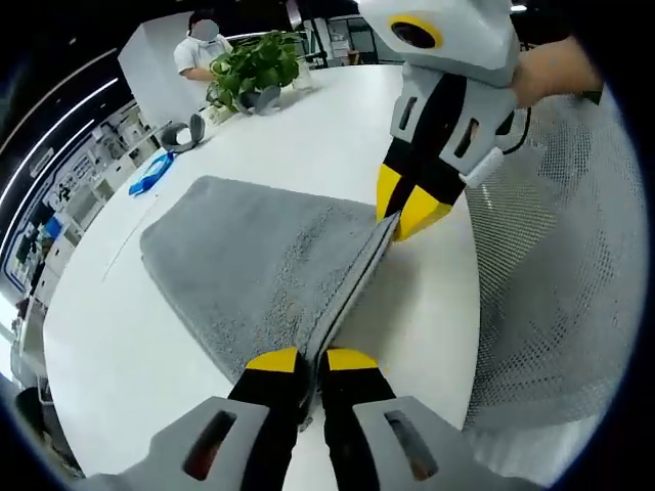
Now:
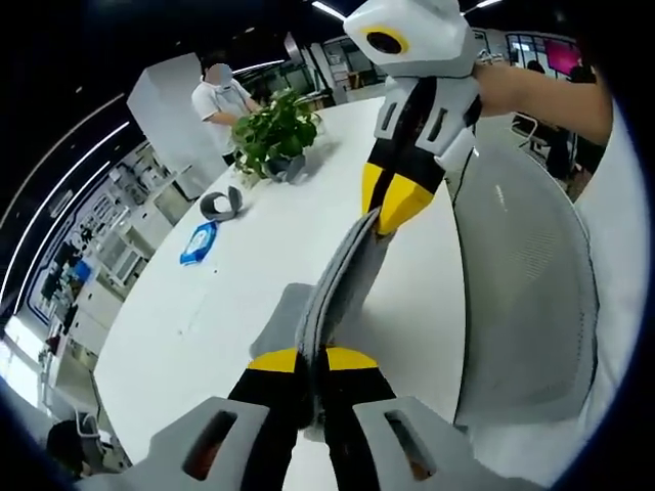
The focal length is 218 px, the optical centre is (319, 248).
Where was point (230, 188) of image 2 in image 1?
[193, 116]
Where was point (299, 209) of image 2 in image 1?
[261, 132]
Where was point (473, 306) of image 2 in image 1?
[483, 233]
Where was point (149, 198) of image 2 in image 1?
[126, 152]
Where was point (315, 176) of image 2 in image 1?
[289, 110]
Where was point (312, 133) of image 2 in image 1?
[294, 72]
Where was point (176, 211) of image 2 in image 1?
hidden
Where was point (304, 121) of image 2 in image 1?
[287, 57]
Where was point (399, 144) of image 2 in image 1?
moved
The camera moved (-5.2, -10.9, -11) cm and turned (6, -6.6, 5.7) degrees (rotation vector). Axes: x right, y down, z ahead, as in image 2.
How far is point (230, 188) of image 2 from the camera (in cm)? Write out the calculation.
Same point in image 1: (193, 116)
Lens distortion: too large to triangulate
Depth: about 68.0 cm
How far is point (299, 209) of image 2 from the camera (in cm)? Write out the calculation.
Same point in image 1: (261, 132)
Lens distortion: too large to triangulate
Depth: about 61.5 cm
